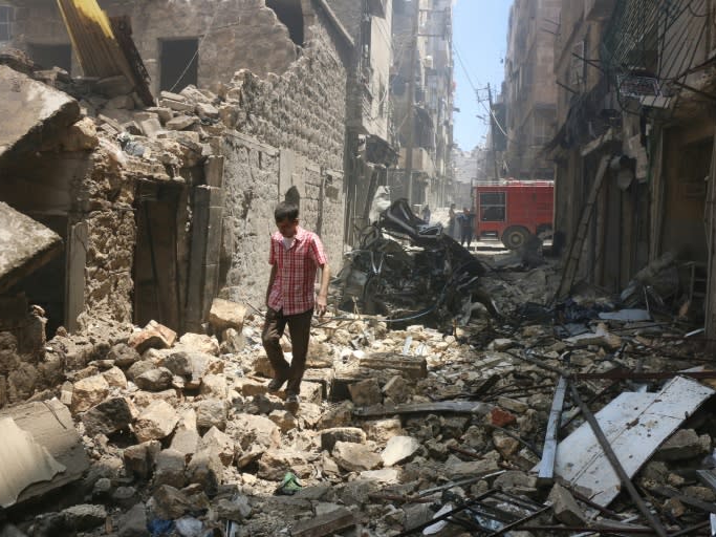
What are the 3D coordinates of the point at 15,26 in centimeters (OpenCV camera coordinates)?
(-724, -511, 1275)

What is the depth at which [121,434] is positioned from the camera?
3.92 meters

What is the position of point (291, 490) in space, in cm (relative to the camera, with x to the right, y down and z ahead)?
(-40, 133, 359)

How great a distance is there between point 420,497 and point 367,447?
85 cm

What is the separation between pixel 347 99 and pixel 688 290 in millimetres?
10051

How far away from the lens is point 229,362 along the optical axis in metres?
6.37

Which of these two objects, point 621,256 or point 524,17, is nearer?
point 621,256

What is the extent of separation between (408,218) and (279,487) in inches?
362

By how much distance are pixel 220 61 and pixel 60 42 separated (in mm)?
3964

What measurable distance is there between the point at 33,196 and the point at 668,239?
25.8ft

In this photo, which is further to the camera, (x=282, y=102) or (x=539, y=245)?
(x=539, y=245)

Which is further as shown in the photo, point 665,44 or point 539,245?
point 539,245

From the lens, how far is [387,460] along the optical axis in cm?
400

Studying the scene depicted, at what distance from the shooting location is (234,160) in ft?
24.8

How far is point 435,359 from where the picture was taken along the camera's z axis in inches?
278

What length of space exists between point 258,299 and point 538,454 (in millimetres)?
5637

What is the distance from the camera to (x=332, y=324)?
28.9 ft

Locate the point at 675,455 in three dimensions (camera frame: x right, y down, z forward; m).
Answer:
(1.89, 1.12, 3.52)

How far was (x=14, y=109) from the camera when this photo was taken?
397cm

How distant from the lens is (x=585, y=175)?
1347 cm

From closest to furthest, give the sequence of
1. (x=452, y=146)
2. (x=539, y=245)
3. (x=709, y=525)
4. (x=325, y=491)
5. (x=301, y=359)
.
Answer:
(x=709, y=525) → (x=325, y=491) → (x=301, y=359) → (x=539, y=245) → (x=452, y=146)

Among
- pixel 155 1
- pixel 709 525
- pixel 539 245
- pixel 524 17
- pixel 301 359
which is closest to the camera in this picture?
pixel 709 525

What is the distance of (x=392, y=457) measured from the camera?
402 centimetres
